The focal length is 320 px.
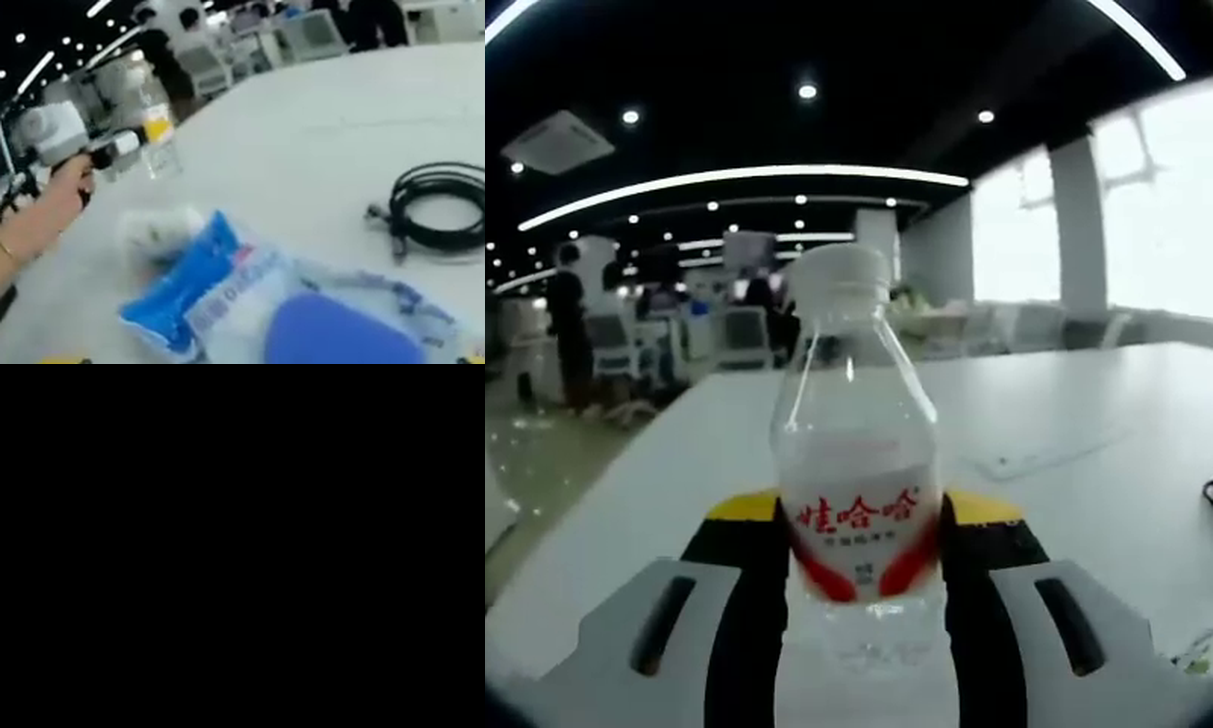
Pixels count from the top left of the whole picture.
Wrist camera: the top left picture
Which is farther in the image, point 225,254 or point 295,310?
point 225,254

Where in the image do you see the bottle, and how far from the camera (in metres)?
(156, 116), 0.440 metres

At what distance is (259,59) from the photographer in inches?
139.20

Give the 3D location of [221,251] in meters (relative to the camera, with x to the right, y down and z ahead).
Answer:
(-0.019, 0.062, 0.285)

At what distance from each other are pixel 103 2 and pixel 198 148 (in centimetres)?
514.3

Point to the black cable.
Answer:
[450, 204]

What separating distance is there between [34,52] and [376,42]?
196.92 inches

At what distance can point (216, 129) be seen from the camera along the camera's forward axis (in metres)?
0.728

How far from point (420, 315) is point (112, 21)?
19.073ft

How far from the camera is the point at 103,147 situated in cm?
36.5

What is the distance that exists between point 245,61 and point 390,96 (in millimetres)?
2916

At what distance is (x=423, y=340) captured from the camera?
14.9cm

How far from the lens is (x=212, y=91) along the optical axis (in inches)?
119.30

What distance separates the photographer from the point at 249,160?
49.0 centimetres

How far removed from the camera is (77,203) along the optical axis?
35.9cm

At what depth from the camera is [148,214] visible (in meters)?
0.312

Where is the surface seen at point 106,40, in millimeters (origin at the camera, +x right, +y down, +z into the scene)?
(-2329, -2462, 4757)

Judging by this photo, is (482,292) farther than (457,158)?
No

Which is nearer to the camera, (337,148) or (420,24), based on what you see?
(337,148)
